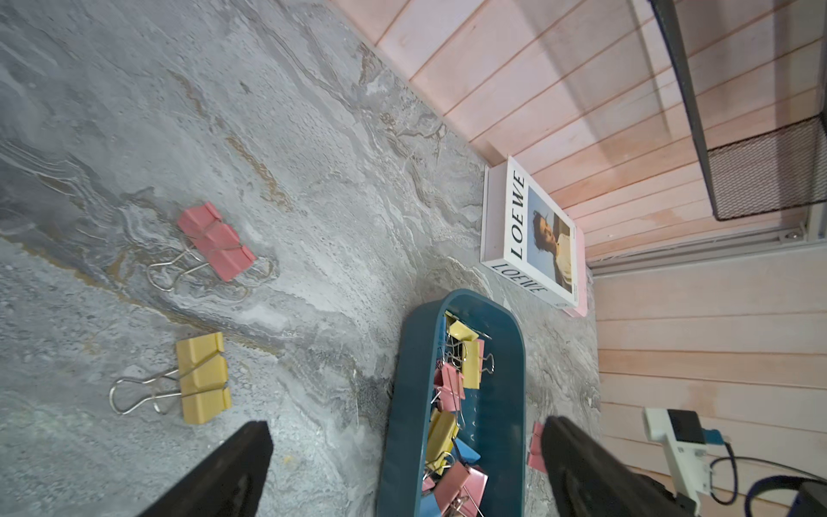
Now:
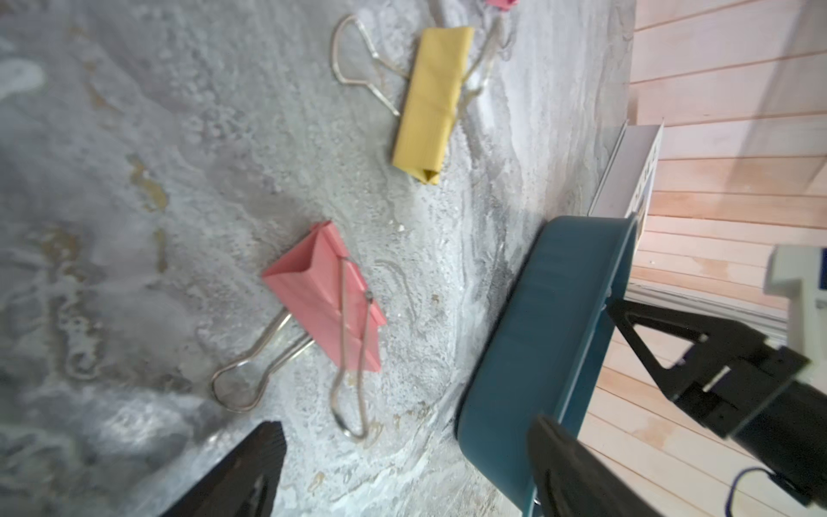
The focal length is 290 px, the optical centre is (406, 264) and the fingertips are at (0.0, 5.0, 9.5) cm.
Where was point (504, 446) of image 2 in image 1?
out of view
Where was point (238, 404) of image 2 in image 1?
out of view
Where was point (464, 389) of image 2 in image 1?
[374, 498]
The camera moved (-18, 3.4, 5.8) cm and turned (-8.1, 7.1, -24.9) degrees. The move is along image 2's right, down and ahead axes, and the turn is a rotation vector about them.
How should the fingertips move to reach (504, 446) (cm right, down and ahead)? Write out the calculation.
Match in image 1: out of view, so can't triangulate
Depth by eye ≈ 18.8 cm
Right of the camera ≈ 6.4 cm
Down from the camera ≈ 11.1 cm
From the fingertips = (right, down, depth) − fingertips = (6.4, 11.1, 18.8) − (0.0, 5.0, 9.5) = (6.4, 6.1, 9.3) cm
Between the fingers? no
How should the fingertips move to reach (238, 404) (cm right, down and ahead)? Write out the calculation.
Match in image 1: out of view, so can't triangulate
Depth by eye ≈ 9.5 cm
Right of the camera ≈ -5.5 cm
Down from the camera ≈ 4.3 cm
From the fingertips = (right, down, depth) − fingertips = (-5.5, 4.3, 9.5) − (0.0, 5.0, 9.5) = (-5.5, -0.7, 0.0) cm
Between the fingers? no
